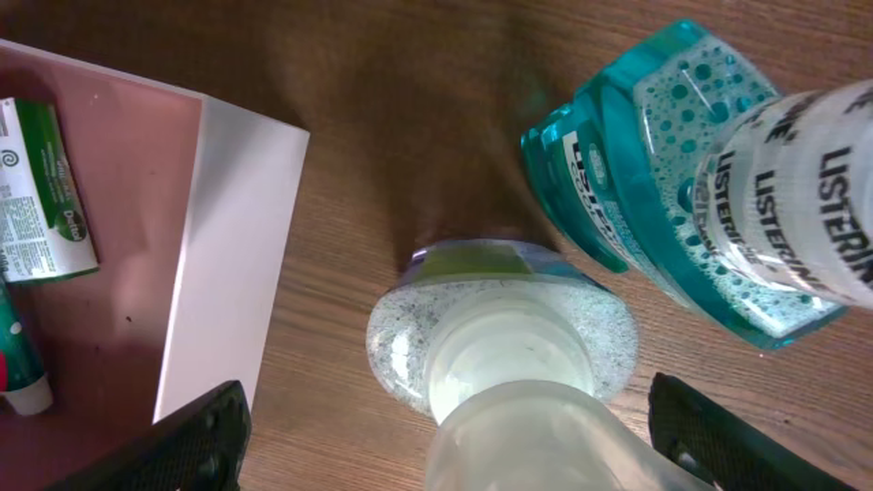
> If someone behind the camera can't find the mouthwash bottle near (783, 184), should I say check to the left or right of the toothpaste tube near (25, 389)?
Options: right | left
right
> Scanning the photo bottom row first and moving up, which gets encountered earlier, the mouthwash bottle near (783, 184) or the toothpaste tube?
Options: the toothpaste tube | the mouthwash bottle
the toothpaste tube
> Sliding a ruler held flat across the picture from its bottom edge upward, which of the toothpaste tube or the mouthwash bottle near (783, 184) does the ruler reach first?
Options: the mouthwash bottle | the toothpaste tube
the toothpaste tube
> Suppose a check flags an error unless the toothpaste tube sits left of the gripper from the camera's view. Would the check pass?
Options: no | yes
yes
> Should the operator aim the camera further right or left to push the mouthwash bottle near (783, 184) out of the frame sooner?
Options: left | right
left
